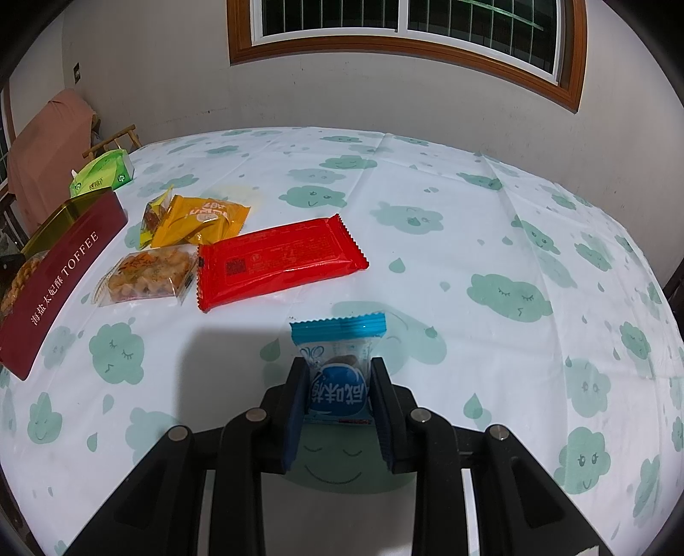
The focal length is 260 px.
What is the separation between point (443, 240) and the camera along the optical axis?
0.200 metres

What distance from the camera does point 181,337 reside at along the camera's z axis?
0.140 metres

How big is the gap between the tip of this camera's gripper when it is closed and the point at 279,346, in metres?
0.035

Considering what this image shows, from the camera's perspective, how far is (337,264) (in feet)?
0.544

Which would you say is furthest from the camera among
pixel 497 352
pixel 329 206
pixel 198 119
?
pixel 198 119

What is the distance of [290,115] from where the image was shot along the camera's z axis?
974mm

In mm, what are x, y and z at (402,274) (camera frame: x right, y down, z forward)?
(45, -14, 174)

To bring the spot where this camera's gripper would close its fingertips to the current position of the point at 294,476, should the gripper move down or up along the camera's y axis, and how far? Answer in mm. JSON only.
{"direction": "down", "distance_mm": 43}

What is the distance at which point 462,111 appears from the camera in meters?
0.759

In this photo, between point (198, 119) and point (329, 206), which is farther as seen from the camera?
point (198, 119)

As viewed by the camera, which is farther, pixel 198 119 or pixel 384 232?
pixel 198 119

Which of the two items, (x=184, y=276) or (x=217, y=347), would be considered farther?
(x=184, y=276)

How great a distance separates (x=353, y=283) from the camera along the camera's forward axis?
16.8cm

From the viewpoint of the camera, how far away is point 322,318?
151mm

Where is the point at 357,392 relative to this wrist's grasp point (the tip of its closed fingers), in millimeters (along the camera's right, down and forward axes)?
(7, 2, -31)

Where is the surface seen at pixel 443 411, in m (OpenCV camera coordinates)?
(0.053, 0.058, 0.114)

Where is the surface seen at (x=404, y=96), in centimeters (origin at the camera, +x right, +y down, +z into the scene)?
(26.8, -78.5, 79.4)

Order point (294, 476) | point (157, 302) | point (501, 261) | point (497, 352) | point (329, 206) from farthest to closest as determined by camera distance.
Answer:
point (329, 206), point (501, 261), point (157, 302), point (497, 352), point (294, 476)

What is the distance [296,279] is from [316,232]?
0.129ft

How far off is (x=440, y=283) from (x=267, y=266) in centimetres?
11.4

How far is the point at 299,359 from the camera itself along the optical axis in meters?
0.110

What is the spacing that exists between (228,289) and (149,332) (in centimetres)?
6.5

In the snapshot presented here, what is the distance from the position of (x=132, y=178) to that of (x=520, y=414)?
609 mm

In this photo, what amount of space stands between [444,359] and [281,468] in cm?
10.3

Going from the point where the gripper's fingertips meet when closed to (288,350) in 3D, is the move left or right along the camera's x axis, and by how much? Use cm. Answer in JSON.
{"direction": "left", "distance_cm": 2.7}

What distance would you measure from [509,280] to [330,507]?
190 mm

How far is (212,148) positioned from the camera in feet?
1.258
